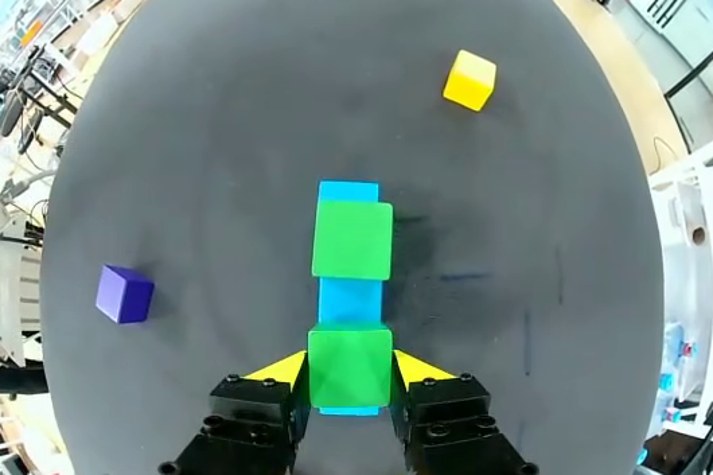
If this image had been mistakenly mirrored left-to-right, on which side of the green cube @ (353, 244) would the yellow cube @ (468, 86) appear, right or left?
left
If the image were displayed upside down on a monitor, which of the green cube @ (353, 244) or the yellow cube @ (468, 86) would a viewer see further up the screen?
the green cube
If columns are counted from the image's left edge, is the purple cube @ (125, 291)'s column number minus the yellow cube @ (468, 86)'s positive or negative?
negative
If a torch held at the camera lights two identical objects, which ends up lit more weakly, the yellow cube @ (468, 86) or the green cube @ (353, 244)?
the yellow cube
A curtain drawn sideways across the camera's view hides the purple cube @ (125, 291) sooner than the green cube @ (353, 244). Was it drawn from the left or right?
left
